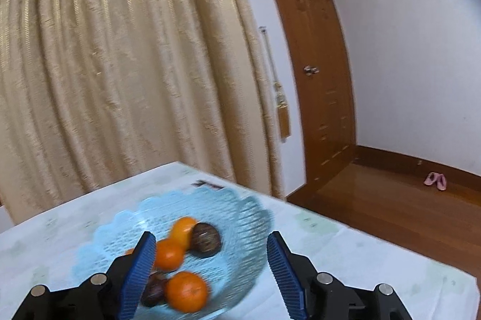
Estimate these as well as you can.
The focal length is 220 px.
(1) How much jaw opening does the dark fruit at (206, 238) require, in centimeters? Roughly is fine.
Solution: 4 centimeters
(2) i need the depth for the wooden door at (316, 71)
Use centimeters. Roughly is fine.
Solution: 128 centimeters
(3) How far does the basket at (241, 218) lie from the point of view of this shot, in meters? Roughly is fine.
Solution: 0.25 meters
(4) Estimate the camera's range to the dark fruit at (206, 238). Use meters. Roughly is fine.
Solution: 0.24 meters
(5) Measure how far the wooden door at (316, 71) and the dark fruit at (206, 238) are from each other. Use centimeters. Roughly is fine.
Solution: 153 centimeters
